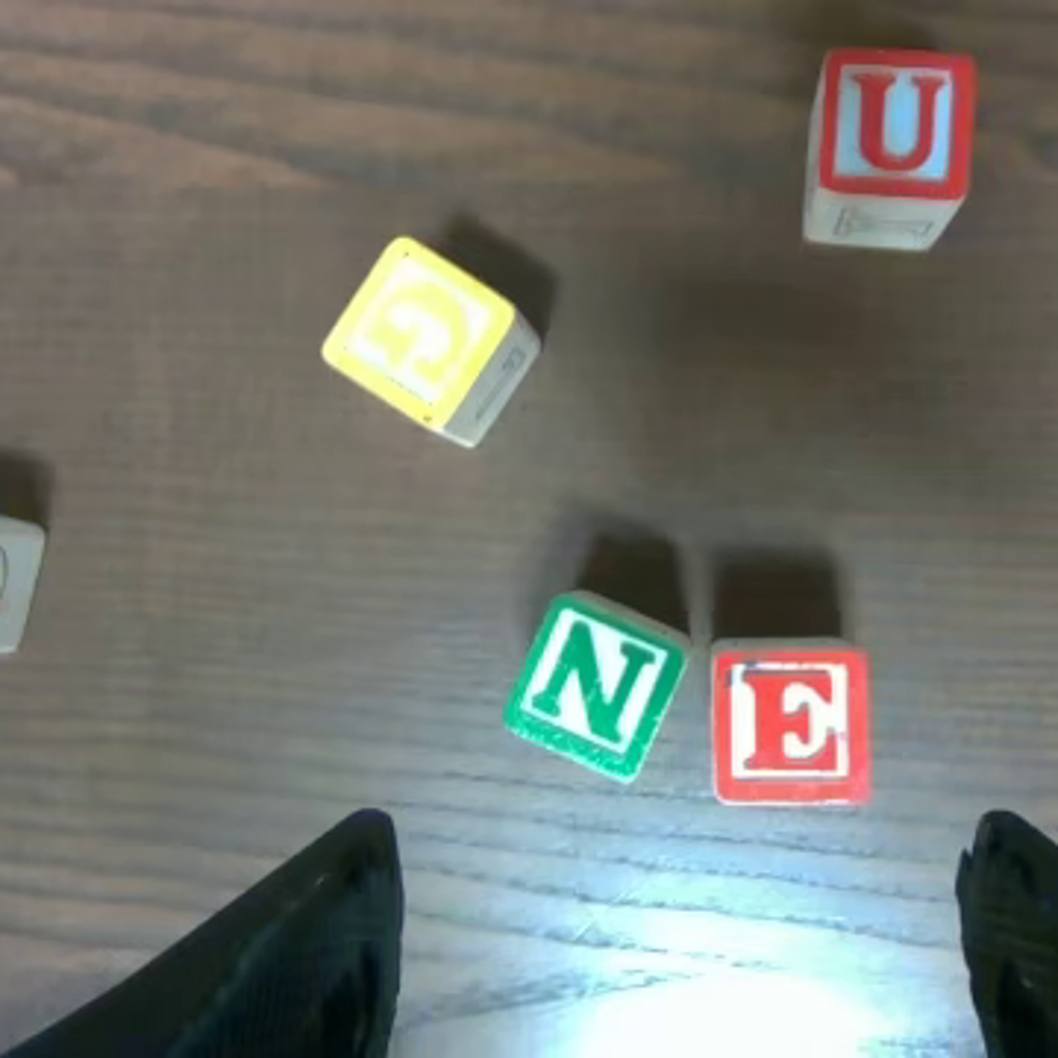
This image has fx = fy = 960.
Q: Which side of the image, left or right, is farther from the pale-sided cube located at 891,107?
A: Left
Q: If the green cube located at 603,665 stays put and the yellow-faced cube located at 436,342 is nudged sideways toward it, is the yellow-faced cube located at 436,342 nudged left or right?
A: Right
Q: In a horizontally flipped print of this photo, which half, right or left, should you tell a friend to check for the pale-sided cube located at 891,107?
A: Left
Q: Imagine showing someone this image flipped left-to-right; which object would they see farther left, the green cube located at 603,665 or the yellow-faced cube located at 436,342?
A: The green cube
